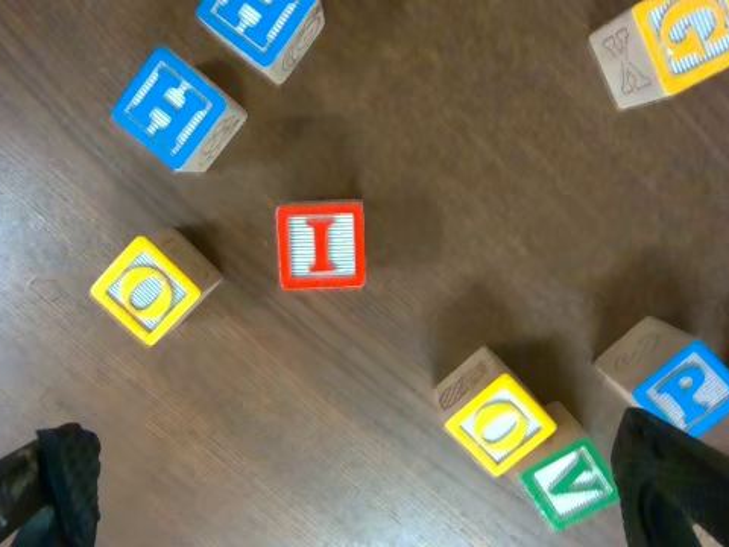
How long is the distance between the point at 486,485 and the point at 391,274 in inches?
4.12

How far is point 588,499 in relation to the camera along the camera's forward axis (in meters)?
0.19

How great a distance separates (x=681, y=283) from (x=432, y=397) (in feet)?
0.36

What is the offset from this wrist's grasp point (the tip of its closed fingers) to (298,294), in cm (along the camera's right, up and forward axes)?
(-2.2, 2.5, 10.9)

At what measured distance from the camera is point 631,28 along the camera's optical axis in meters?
0.16

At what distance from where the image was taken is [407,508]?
223 millimetres

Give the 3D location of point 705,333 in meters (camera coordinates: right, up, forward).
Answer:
(0.139, -0.025, 0.207)

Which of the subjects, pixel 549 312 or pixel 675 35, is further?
pixel 549 312

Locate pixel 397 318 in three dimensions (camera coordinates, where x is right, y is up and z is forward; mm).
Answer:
(13, -19, 206)

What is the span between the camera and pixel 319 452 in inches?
8.56

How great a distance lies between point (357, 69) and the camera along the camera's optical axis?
0.619 ft

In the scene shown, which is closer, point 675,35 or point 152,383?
point 675,35

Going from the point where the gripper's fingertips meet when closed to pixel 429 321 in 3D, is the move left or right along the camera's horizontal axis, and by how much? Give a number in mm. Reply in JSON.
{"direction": "right", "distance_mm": 32}

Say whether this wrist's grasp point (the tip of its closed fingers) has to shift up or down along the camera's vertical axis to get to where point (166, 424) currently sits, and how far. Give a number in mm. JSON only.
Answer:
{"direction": "down", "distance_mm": 34}

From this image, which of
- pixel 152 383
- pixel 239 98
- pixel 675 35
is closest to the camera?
pixel 675 35

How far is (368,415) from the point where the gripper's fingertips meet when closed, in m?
0.12

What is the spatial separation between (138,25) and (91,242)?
89mm

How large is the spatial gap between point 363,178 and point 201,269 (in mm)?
73

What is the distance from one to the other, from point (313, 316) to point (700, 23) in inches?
6.52

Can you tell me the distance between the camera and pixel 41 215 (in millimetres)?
198

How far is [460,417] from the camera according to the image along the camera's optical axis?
0.596 feet

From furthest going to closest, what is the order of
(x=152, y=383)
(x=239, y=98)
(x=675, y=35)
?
(x=152, y=383) → (x=239, y=98) → (x=675, y=35)

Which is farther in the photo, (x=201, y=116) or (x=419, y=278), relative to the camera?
(x=419, y=278)

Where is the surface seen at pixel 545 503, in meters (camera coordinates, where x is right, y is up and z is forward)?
(0.068, -0.087, 0.188)

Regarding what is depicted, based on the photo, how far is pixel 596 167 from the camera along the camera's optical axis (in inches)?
7.70

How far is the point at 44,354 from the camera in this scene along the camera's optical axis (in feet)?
0.69

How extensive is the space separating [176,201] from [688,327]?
0.707 ft
